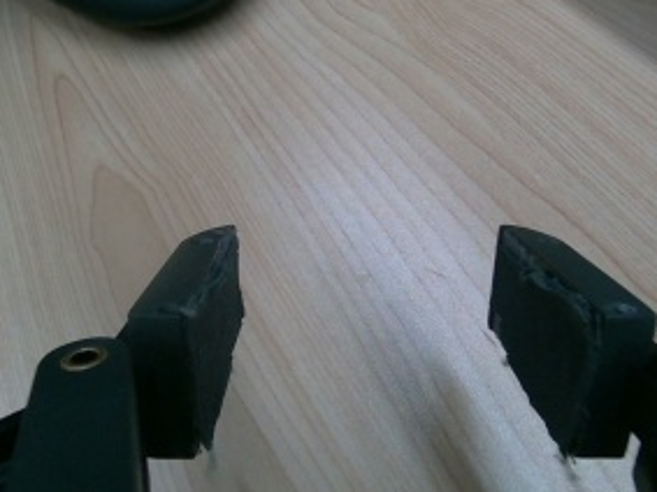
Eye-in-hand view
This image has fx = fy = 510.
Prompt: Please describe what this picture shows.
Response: The picture shows two dark gripper fingers above a light wood-grain surface, with part of a dark, rounded object visible at the top edge.

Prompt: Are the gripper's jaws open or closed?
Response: They are open.

Prompt: Say which is nearer to the lens: the spot at pixel [156, 31] or the table at pixel [393, 107].
Response: table at pixel [393, 107]

